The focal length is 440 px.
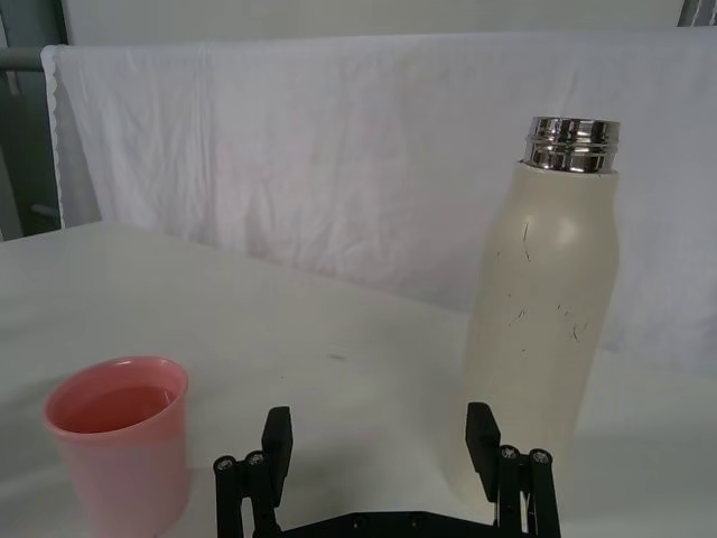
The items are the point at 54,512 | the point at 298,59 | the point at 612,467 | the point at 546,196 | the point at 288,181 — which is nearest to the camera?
the point at 546,196

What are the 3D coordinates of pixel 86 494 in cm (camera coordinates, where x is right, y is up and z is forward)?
(-13.7, -10.9, 21.7)

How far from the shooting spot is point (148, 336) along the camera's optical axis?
44.7 cm

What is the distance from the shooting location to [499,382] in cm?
22.2

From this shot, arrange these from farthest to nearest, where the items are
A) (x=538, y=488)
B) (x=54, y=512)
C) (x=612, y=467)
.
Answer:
(x=612, y=467) → (x=54, y=512) → (x=538, y=488)

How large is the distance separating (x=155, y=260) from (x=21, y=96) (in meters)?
0.957

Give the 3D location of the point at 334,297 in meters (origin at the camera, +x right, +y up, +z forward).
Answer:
(-0.034, -0.027, 0.550)

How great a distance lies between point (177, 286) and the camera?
0.565 meters

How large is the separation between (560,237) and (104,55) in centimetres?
89.0

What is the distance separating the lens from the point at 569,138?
19.4cm

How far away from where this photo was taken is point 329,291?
22.21 inches

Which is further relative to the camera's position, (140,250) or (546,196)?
(140,250)

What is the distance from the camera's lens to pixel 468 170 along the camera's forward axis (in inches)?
20.97

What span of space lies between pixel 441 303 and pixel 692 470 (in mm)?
336

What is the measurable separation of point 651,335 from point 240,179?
61.3 centimetres

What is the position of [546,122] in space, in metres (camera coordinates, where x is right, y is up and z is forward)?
(0.084, 0.070, 0.200)

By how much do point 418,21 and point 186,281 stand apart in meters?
0.529

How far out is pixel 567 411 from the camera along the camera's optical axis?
0.236 m

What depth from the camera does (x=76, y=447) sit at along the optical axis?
0.197 m

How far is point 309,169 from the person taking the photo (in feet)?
2.122

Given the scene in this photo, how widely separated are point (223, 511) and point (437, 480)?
7.59 inches

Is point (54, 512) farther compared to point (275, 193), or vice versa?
point (275, 193)

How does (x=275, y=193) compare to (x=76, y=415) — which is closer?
(x=76, y=415)
